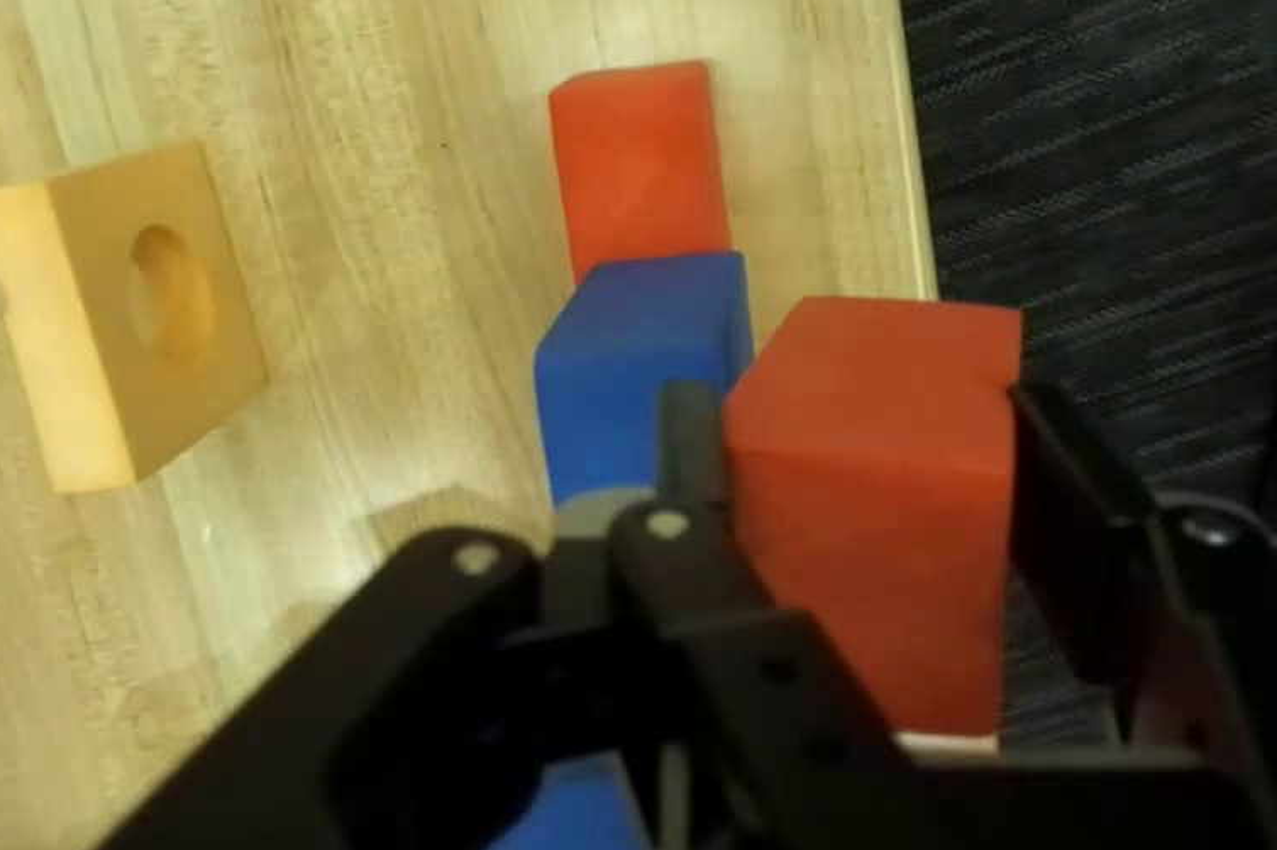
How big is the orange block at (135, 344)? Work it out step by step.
Physical size ≈ 7.4 cm
Edges: (83, 169), (170, 461)
Apparent size = √((170 - 83)² + (461 - 169)²) = 305 px
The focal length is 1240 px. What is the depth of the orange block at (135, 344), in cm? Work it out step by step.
Depth = focal length × physical size / apparent size = 1240 × 7.4 / 305 = 30.1 cm
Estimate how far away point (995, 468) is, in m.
0.153
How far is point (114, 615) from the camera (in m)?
0.399
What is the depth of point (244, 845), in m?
0.082
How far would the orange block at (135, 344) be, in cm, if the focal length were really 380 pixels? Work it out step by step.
Depth = focal length × physical size / apparent size = 380 × 7.4 / 305 = 9.2 cm
